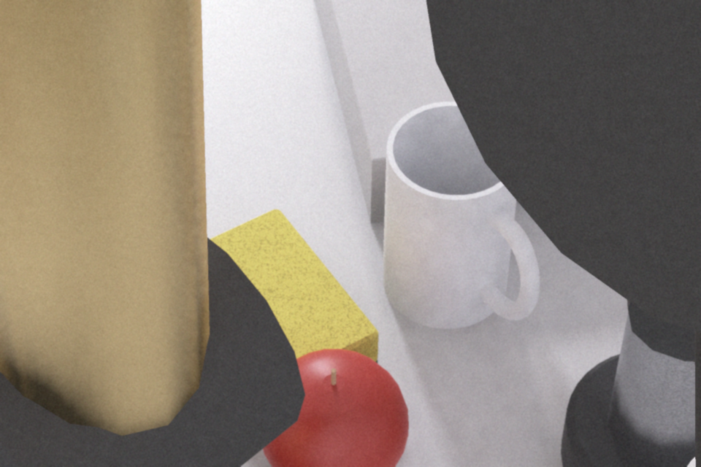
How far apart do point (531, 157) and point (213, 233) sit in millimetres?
672

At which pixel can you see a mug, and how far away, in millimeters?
[450, 233], 930 millimeters

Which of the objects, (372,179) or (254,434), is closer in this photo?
(254,434)

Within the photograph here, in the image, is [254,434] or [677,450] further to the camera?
[677,450]

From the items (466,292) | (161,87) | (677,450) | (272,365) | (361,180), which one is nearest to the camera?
(161,87)

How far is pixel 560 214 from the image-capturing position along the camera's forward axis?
374mm

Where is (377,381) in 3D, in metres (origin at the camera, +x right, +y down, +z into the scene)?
(0.013, 0.072, 0.889)

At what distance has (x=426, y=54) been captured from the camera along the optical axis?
1.052m

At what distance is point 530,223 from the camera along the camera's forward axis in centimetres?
104.0

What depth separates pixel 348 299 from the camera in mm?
963

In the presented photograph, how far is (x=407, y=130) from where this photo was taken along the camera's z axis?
0.952 m

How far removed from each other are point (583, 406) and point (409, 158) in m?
0.162

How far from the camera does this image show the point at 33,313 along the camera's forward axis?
63.3 cm

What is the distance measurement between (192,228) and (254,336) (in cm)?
10.3

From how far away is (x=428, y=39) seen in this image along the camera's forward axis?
1060mm

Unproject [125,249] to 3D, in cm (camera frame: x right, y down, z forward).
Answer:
(-7.5, 0.5, 60.7)

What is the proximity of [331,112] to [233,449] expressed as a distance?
40.2 centimetres

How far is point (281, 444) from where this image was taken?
34.68 inches
